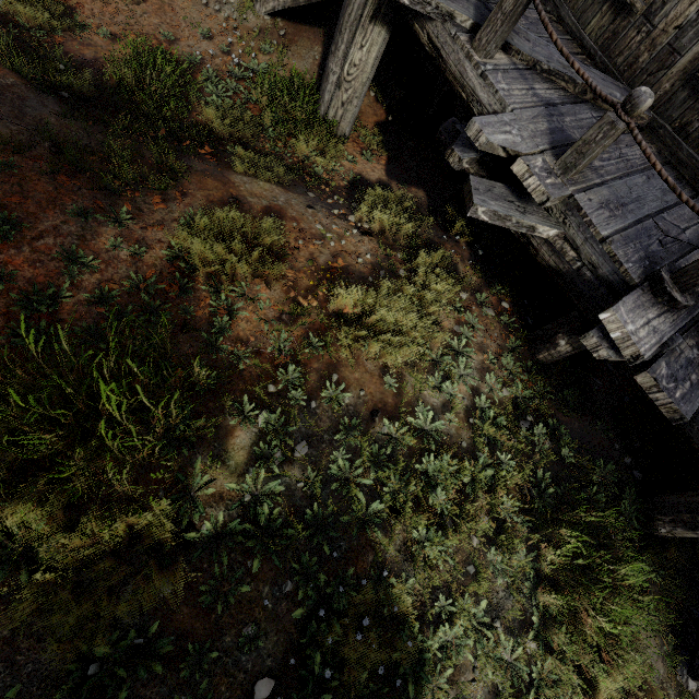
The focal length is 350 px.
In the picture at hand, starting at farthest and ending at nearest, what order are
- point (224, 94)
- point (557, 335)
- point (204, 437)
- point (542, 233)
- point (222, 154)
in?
point (224, 94) → point (222, 154) → point (557, 335) → point (542, 233) → point (204, 437)

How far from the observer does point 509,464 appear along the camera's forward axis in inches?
138

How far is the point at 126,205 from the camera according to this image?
3.18 metres

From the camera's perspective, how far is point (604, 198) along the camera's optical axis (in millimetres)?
3510

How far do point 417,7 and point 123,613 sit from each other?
226 inches

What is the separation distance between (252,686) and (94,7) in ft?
28.3

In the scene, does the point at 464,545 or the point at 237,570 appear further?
the point at 464,545

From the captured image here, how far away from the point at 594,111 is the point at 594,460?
4.01 m

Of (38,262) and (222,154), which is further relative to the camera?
(222,154)

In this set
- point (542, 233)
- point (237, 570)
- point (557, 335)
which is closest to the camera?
point (237, 570)

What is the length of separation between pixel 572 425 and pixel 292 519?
3436mm

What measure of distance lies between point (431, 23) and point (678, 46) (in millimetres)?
2890

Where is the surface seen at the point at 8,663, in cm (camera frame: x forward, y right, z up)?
(187, -182, -168)

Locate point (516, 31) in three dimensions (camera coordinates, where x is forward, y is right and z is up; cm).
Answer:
(391, 186, 356)

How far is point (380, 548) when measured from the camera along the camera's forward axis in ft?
9.16

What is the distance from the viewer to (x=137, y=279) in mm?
3002

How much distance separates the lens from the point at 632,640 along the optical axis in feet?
10.4

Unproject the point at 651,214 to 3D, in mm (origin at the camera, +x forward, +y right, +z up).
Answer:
(3729, 3222, 1439)

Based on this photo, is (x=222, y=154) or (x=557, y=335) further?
(x=222, y=154)

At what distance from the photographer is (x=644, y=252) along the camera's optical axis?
3.42m

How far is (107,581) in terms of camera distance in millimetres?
2115

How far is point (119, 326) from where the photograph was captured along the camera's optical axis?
8.50 ft

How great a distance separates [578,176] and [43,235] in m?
4.87
